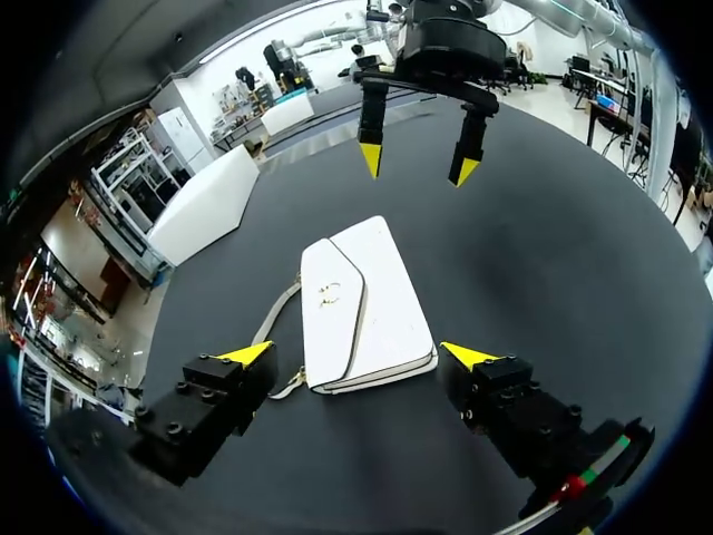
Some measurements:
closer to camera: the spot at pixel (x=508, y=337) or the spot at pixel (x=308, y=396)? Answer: The spot at pixel (x=508, y=337)
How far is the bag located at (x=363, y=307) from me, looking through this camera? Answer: About 9.7 inches
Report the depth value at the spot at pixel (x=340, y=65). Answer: About 134.3 inches
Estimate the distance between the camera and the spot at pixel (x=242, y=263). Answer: About 18.9 inches
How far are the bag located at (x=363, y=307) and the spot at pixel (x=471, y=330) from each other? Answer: About 5.1 inches
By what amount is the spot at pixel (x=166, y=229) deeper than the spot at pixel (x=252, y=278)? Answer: About 3.7 inches
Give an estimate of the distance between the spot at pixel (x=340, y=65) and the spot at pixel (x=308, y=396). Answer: About 204.9 inches
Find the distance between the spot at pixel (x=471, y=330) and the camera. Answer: About 9.5 inches
